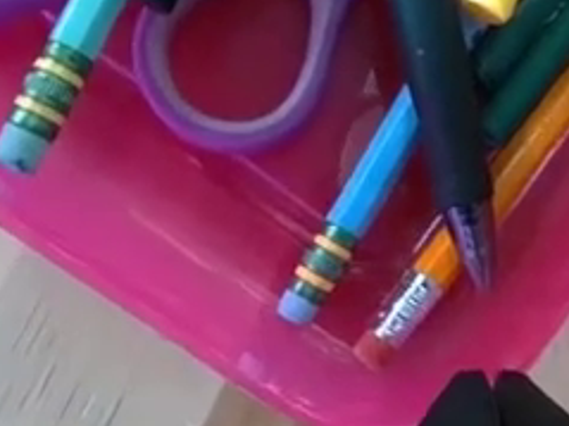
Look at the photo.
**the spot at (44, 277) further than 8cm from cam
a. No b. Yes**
b.

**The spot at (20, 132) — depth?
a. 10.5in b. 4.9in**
b.

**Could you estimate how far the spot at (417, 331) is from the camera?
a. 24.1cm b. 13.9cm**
b.

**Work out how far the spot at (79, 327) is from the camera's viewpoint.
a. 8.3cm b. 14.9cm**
b.

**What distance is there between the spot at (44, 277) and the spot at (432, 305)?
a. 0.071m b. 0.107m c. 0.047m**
a.

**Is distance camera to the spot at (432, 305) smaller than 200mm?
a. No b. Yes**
b.

